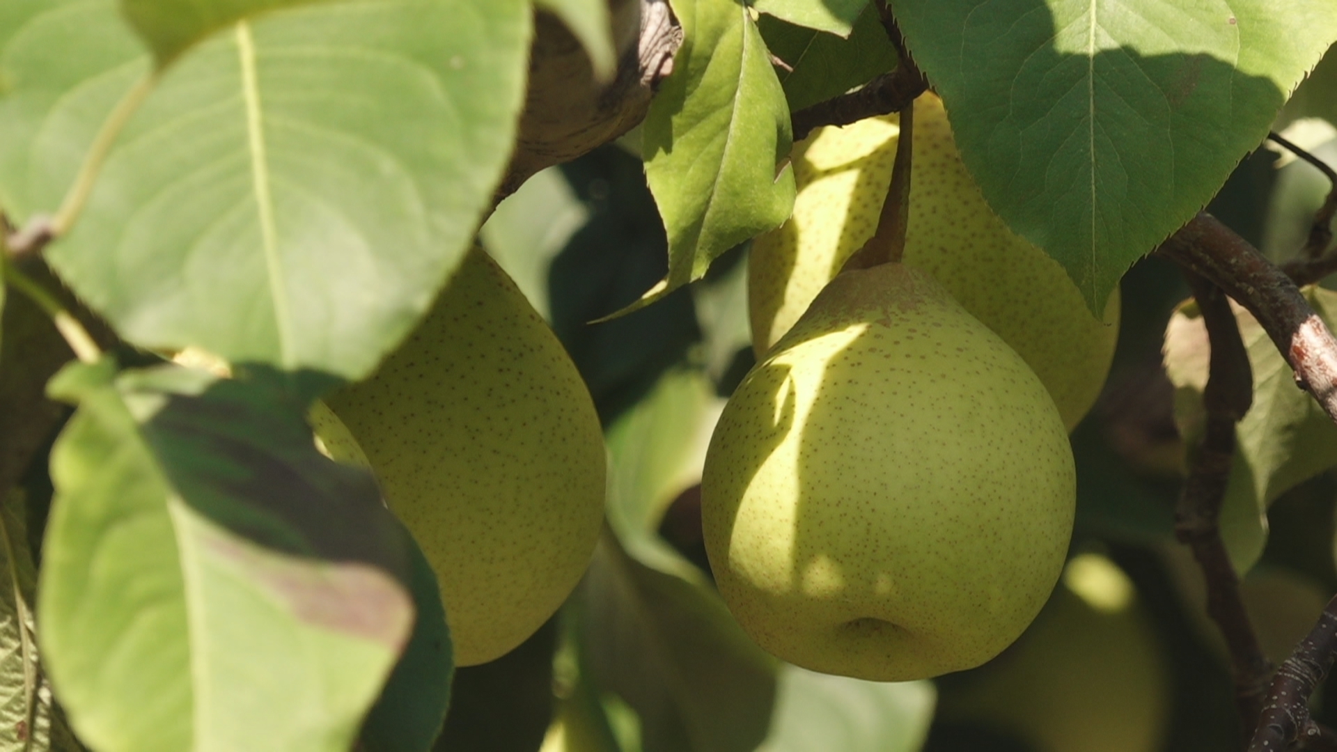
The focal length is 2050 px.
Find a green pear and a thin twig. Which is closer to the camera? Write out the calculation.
Green pear: at (889, 484), depth ≈ 39.0 cm
Thin twig: at (1212, 498), depth ≈ 49.5 cm
Depths: 39.0 < 49.5
Closer: green pear
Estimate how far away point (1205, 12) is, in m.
0.405
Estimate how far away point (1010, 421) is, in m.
0.402
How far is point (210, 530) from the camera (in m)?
0.305
